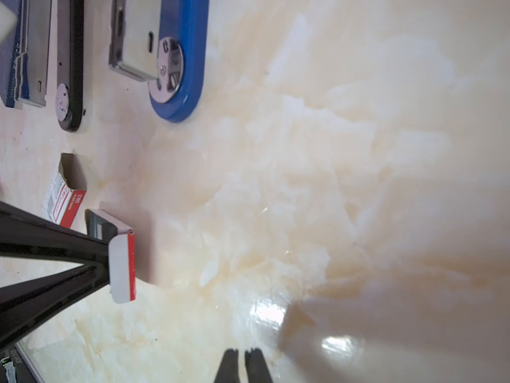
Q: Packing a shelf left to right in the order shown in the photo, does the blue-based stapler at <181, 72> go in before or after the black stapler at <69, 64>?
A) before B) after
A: B)
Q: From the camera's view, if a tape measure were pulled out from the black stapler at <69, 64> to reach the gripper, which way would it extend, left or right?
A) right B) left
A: A)
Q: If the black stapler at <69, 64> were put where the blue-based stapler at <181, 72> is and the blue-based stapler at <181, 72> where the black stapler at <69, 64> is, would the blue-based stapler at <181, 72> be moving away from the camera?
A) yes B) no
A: A)
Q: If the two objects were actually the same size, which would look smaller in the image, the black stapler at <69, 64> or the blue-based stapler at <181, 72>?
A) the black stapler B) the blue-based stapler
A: A)
